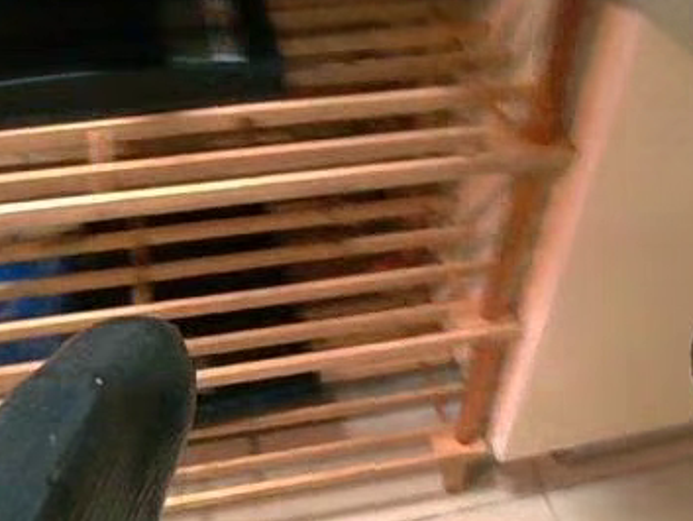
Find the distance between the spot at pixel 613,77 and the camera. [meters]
0.471 meters
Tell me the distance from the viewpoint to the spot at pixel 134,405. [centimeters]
8.2 centimeters
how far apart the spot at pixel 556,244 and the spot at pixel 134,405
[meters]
0.544 meters
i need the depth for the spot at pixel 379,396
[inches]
35.4 inches
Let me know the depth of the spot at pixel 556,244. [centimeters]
59.5 centimeters
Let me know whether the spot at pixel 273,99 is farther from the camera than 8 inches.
Yes
